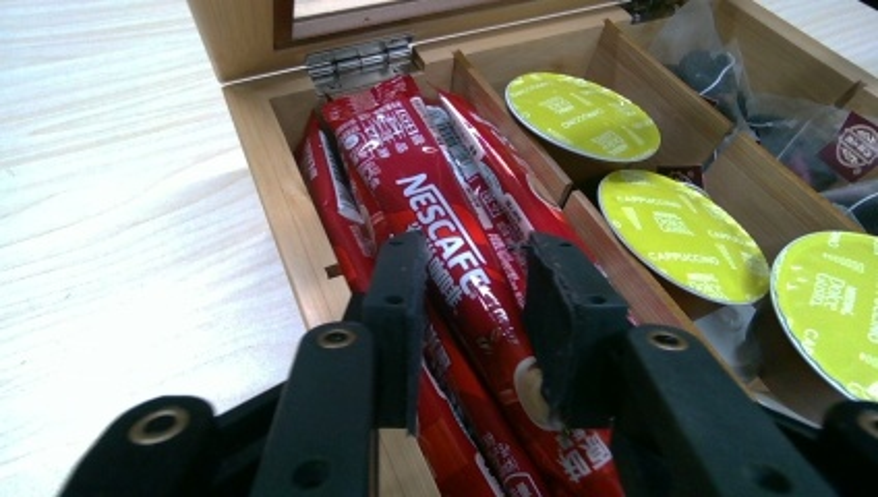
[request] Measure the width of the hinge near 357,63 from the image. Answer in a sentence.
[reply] A grasp on the hinge near 357,63 requires a jaw opening of about 1.4 cm.
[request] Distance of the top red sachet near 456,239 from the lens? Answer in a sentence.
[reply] The photo places the top red sachet near 456,239 at a depth of 10.5 cm.
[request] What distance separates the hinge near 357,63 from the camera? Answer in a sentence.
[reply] Along the camera's viewing axis, the hinge near 357,63 is 14.9 cm out.
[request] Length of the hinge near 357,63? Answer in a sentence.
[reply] The overall length of the hinge near 357,63 works out to 3.8 cm.
